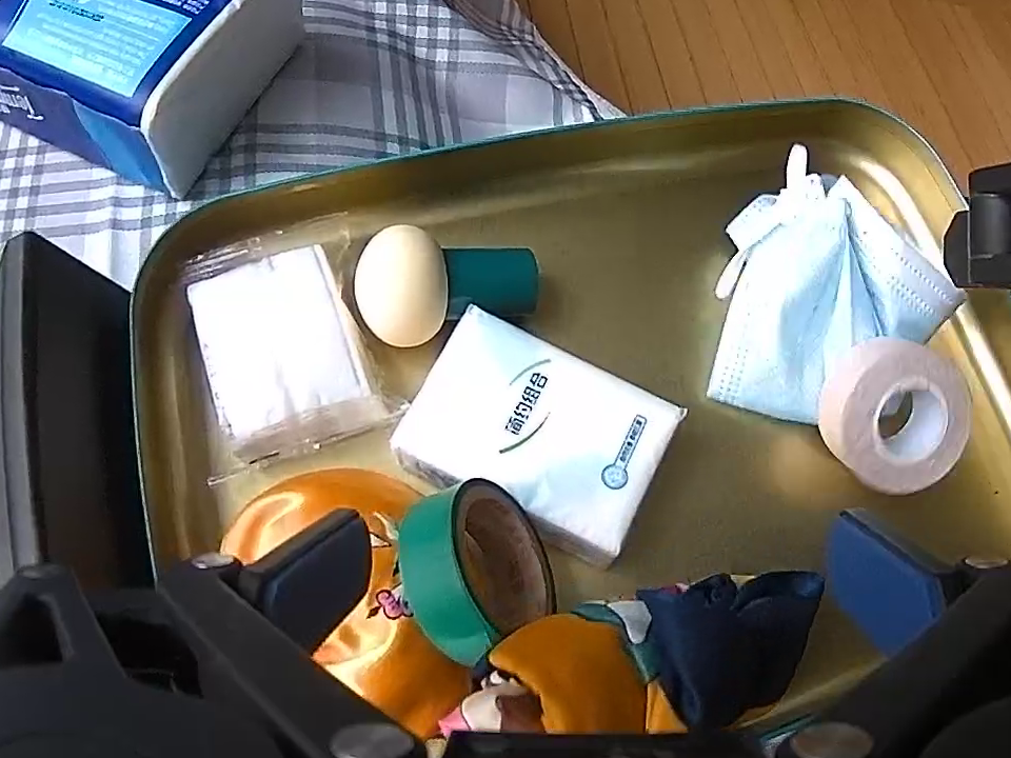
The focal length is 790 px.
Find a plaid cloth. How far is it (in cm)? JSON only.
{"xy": [418, 30], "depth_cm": 34.3}
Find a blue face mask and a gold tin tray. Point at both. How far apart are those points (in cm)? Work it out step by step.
Blue face mask: at (823, 277), depth ≈ 24.9 cm
Gold tin tray: at (623, 205), depth ≈ 29.2 cm
Difference across the image ≈ 7.0 cm
Depth difference = 29.2 − 24.9 = 4.3 cm
Distance = √(difference across the image² + depth difference²) = √(7.0² + 4.3²) = 8.2 cm
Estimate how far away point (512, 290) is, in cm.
24.9
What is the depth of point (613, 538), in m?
0.21
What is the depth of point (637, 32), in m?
0.90
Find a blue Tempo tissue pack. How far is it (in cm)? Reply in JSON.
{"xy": [120, 30], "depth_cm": 22.2}
